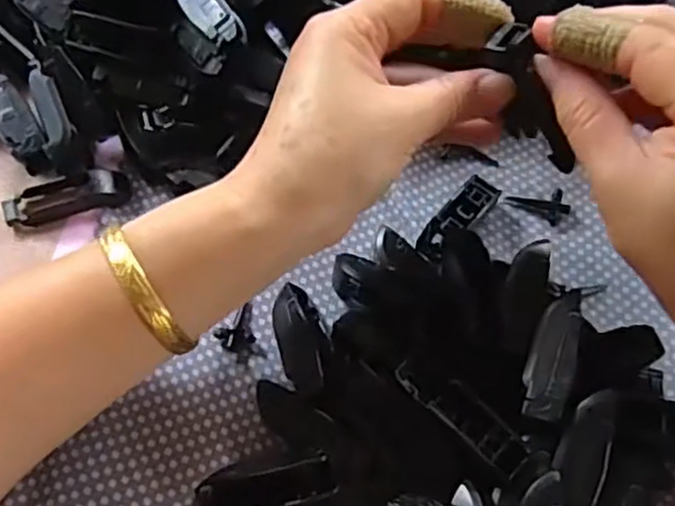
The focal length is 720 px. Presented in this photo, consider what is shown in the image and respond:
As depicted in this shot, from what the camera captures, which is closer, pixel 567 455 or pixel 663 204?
pixel 663 204

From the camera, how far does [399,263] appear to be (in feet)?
1.04

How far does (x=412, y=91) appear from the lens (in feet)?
0.84

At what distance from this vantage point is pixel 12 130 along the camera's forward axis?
0.34 meters

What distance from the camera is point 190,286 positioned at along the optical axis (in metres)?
0.24

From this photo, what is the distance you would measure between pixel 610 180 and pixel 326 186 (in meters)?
0.10

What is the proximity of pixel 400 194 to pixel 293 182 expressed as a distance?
0.12 metres

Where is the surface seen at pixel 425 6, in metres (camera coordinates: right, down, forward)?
(0.032, -0.091, 0.263)

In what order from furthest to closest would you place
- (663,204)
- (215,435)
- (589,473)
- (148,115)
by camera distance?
(148,115), (215,435), (589,473), (663,204)

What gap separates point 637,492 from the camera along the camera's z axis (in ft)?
0.85

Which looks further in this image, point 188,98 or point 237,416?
point 188,98

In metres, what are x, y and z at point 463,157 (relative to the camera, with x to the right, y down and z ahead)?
(0.064, -0.049, 0.363)

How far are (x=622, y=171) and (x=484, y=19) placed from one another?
0.08 m

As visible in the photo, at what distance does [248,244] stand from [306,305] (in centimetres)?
8.4

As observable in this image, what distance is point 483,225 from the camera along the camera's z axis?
346mm

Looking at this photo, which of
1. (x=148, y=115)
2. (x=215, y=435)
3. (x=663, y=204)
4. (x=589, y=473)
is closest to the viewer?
(x=663, y=204)

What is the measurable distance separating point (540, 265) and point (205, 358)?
0.488 feet

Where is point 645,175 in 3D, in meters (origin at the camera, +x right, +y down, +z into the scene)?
(0.100, -0.025, 0.231)

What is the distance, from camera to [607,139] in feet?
0.79

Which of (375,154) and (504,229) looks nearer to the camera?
(375,154)

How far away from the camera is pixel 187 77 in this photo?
13.34 inches

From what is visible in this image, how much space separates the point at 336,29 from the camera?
254mm

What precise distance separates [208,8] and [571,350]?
0.21 metres
